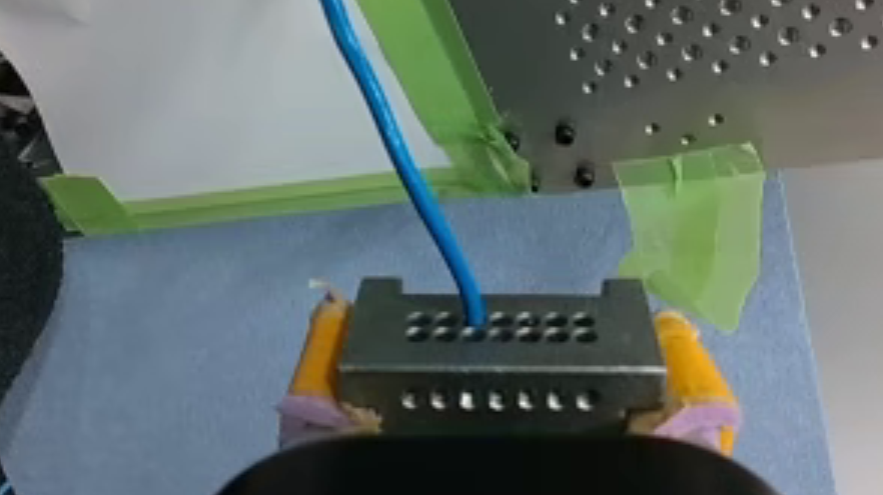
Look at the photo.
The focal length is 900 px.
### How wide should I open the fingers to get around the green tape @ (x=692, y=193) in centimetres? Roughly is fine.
7cm

